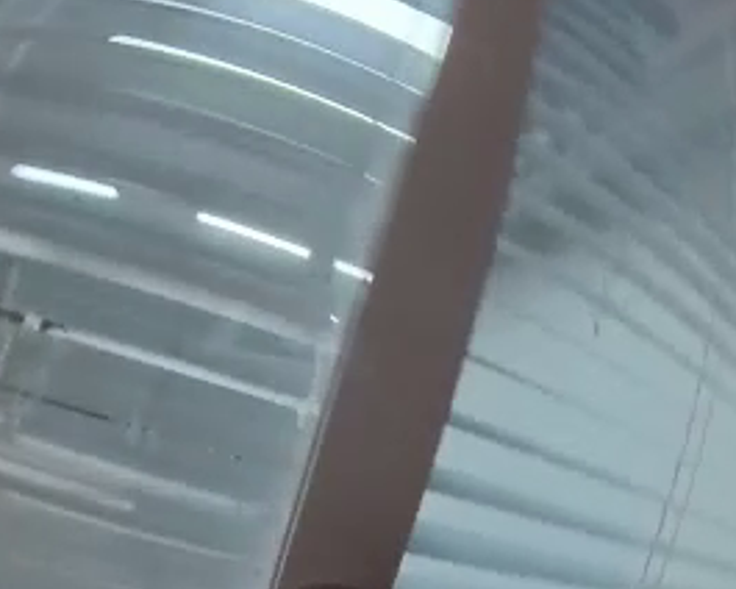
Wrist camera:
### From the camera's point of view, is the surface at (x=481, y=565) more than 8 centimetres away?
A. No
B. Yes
B.

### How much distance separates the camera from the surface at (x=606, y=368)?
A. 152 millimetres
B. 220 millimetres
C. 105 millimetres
B.

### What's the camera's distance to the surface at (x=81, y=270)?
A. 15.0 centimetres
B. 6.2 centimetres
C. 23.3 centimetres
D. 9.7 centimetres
A.

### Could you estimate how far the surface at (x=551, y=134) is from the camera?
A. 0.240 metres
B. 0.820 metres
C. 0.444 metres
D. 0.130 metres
A.

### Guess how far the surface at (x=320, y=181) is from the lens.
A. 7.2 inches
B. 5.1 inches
A.

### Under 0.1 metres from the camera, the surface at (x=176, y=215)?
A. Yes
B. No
B.

